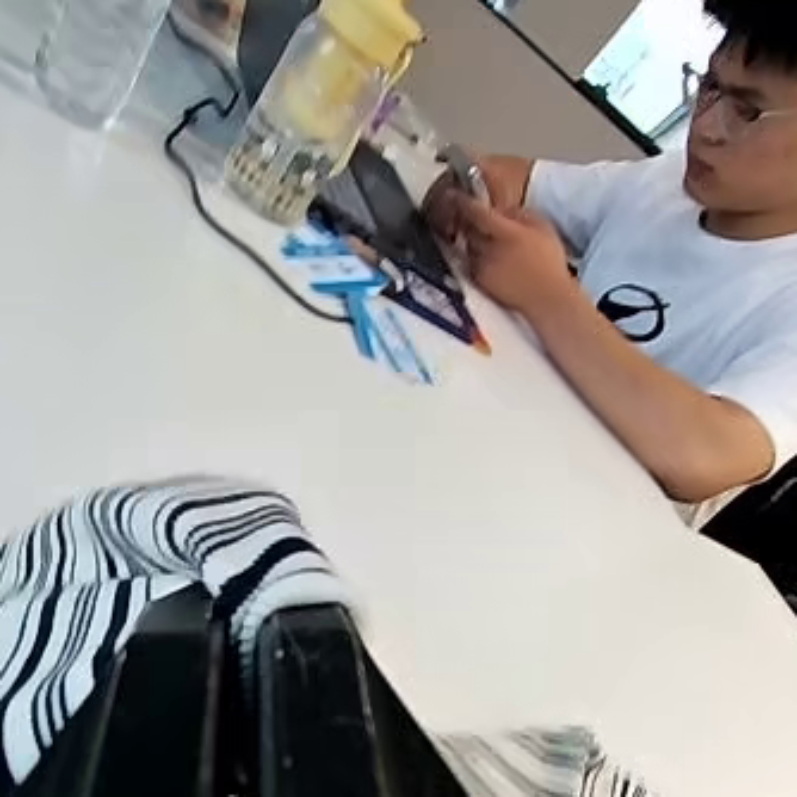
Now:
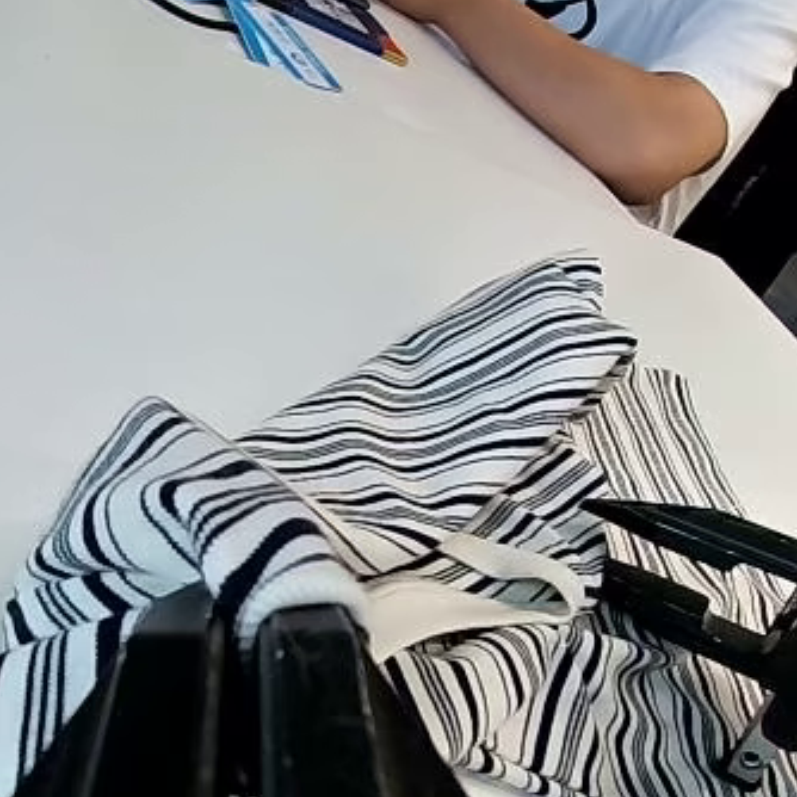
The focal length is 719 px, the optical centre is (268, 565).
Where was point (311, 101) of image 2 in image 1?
[401, 392]
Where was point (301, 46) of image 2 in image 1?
[404, 339]
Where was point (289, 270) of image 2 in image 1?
[367, 569]
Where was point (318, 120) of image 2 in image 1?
[409, 412]
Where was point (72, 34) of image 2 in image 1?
[218, 325]
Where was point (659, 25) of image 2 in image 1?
[720, 349]
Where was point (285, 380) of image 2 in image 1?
hidden
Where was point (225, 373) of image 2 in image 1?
hidden
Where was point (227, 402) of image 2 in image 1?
hidden
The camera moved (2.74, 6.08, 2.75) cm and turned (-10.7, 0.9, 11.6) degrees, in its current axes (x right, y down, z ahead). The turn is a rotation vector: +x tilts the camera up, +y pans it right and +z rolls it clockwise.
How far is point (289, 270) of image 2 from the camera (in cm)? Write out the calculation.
Match in image 1: (367, 569)
Lens distortion: small
With the camera's turn undone = (367, 569) rotated by (10.7, -0.9, -11.6) degrees = (342, 415)
Shift in y = 415 - 270 = 145 px
Pixels from centre = 415 - 565 = -150 px
Depth = (focal length * move down - pixels from centre * move ahead) / shift = (719 * 6.08 - (-150) * 2.75) / 145 = (4371.52 - (-412.5)) / 145 = 4784.02 / 145 = 33.0 cm
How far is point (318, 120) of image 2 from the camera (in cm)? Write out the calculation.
Match in image 1: (409, 412)
Lens distortion: small
With the camera's turn undone = (409, 412) rotated by (10.7, -0.9, -11.6) degrees = (356, 239)
Shift in y = 239 - 120 = 119 px
Pixels from centre = 239 - 565 = -326 px
Depth = (focal length * move down - pixels from centre * move ahead) / shift = (719 * 6.08 - (-326) * 2.75) / 119 = (4371.52 - (-896.5)) / 119 = 5268.02 / 119 = 44.3 cm
